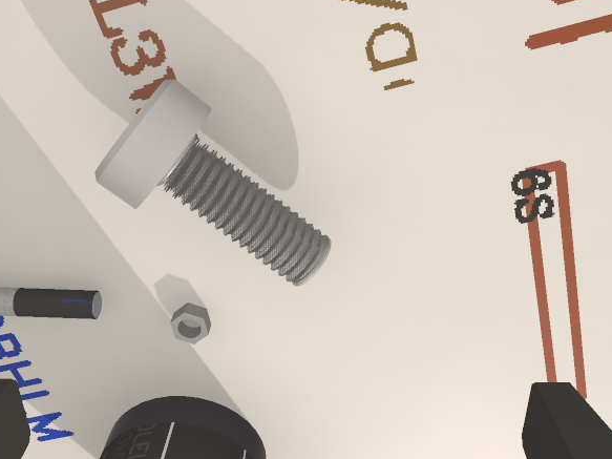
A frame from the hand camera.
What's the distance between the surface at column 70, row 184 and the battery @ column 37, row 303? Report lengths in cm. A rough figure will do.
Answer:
5
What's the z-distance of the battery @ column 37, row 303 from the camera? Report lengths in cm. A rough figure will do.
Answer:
23
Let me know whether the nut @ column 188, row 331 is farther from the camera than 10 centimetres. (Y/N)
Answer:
Y
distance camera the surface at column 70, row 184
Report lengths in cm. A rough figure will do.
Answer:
22
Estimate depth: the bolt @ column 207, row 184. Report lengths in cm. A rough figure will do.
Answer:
19
